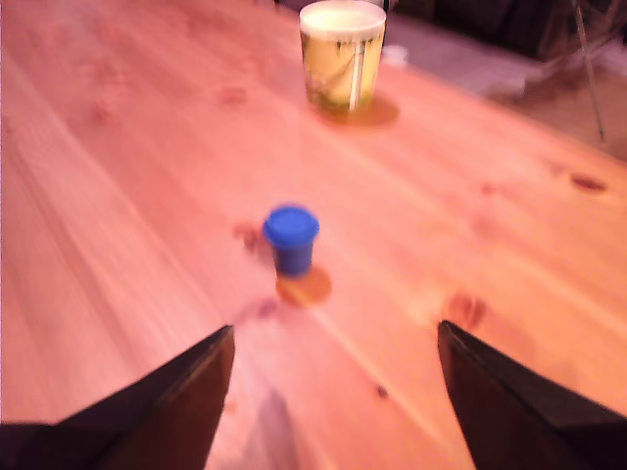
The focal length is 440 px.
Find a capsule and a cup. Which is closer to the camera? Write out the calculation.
Capsule: at (292, 237), depth: about 27.1 cm
Cup: at (342, 54), depth: about 41.0 cm
Comparison: 27.1 < 41.0
Closer to the camera: capsule
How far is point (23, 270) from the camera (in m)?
0.30
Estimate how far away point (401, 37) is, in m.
2.49
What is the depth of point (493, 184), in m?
0.37
